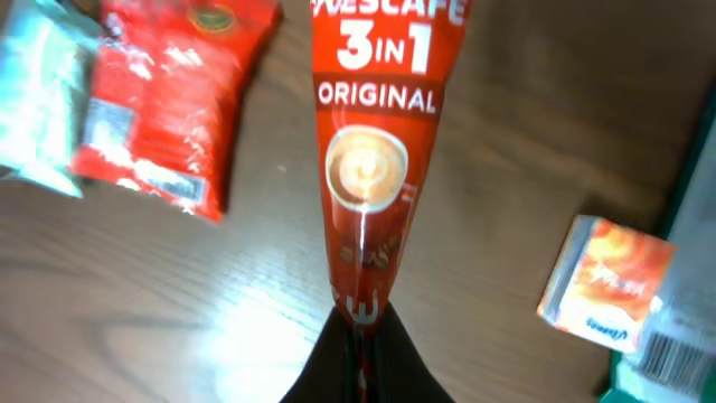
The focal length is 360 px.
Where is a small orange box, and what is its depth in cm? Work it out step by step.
Location: (597, 303)
Edge pixels: (586, 337), (627, 228)
Span in pixels = √((627 − 586)² + (337 − 228)²) = 116 px
True span ≈ 7.1 cm
Distance from the camera = focal length × true span / span in pixels = 360 × 7.1 / 116 = 22.0 cm
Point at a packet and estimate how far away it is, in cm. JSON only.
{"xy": [180, 48], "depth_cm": 22.7}
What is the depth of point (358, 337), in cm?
7.3
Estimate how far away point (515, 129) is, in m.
0.249
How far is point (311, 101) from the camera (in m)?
0.259
